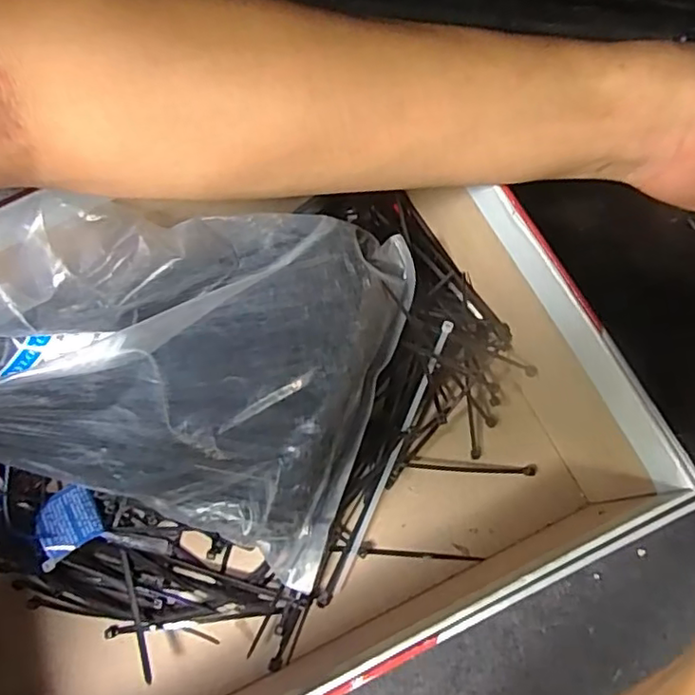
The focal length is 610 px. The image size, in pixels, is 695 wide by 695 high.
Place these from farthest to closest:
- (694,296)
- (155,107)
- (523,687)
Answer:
(694,296) → (523,687) → (155,107)

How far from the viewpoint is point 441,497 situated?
1.026 feet

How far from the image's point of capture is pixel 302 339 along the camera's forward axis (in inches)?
11.06

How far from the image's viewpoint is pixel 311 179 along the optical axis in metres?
0.23

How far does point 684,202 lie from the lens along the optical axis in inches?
9.60

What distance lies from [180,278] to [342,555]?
15.8 cm

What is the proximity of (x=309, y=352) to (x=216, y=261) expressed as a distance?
66mm

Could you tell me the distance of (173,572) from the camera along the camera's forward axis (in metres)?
0.30

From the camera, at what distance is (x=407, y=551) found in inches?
11.93

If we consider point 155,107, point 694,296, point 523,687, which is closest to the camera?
point 155,107

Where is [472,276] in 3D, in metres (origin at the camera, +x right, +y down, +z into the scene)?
(0.067, -0.038, 0.327)

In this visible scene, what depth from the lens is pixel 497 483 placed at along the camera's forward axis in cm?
31.2

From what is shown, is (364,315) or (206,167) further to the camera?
(364,315)

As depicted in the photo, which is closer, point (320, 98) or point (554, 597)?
point (320, 98)

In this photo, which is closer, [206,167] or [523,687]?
[206,167]

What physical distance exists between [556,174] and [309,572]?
0.21 metres

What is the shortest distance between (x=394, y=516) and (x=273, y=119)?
0.653ft

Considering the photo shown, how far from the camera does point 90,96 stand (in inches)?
8.03

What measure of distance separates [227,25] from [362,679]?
0.728 feet

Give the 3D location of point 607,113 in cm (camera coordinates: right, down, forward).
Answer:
(9.2, -8.3, 22.0)

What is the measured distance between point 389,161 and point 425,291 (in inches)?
4.20

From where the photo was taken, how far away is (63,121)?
21.0 centimetres

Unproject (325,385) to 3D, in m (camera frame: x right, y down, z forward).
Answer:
(-0.011, 0.017, 0.281)
